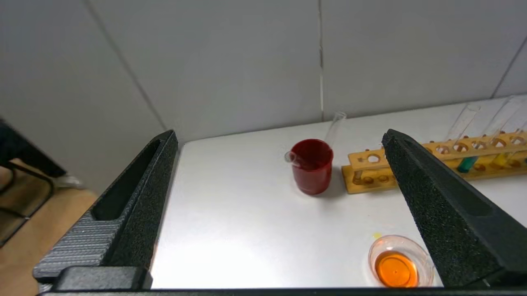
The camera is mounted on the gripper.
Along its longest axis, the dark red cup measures 0.111 m.
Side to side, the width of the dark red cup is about 0.073 m.
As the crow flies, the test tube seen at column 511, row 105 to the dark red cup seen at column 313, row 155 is 0.467 m.
